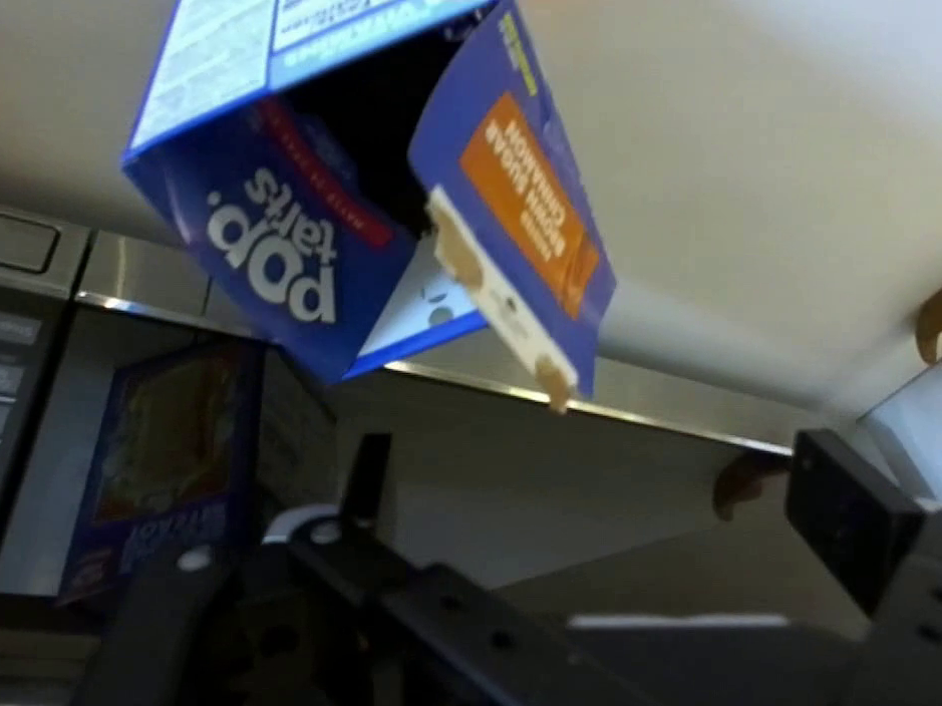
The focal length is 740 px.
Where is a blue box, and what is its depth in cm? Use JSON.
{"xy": [349, 158], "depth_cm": 23.2}
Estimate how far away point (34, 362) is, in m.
0.260
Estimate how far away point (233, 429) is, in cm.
35.1
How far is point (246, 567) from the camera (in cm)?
11.4
